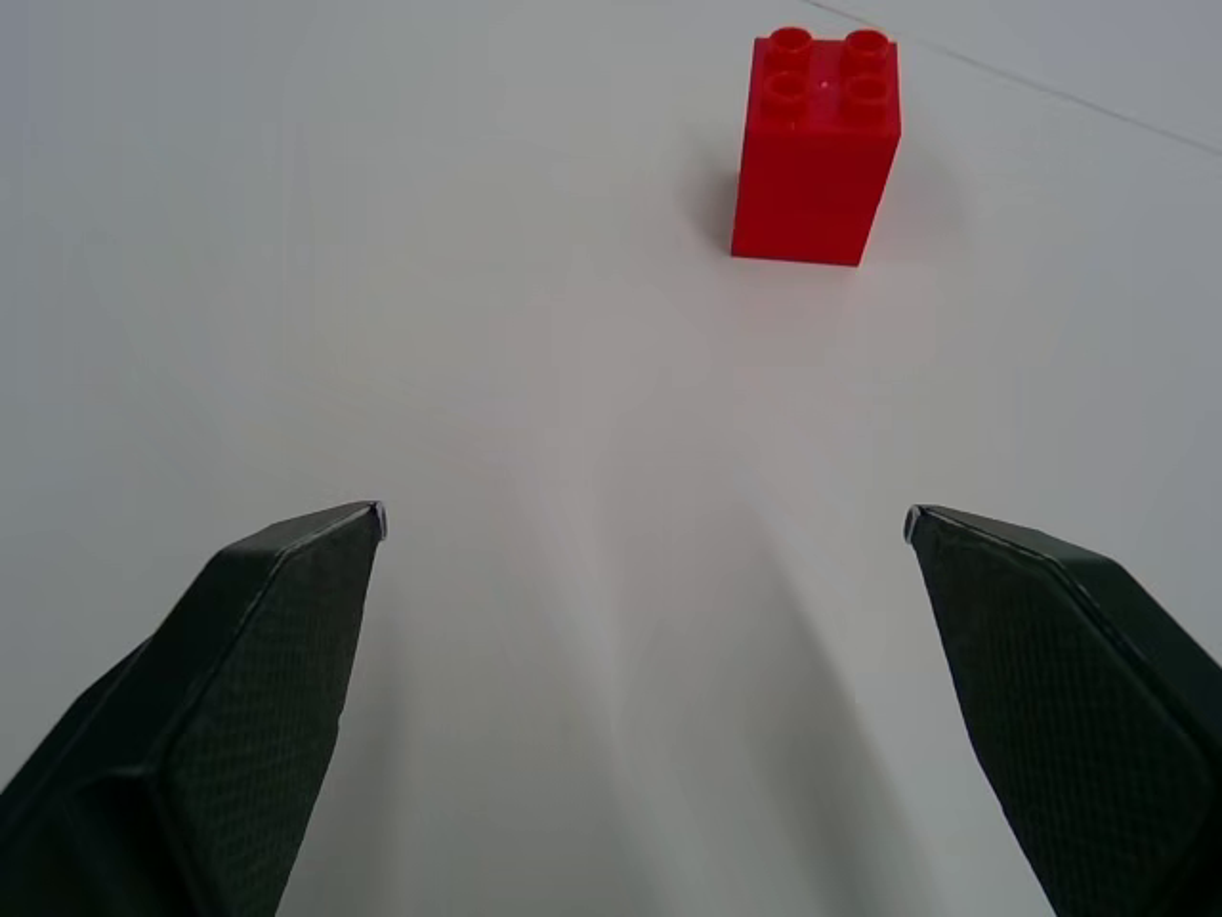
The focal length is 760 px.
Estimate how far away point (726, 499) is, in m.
0.15
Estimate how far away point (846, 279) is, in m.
0.18
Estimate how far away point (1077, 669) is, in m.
0.07
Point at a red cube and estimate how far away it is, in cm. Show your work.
Location: (821, 144)
Opposite edges: (743, 136), (894, 153)
Apparent span = √((894 - 743)² + (153 - 136)²) = 152 px
Physical span ≈ 3.1 cm
Depth = focal length · physical span / apparent span = 760 · 3.1 / 152 = 15.5 cm
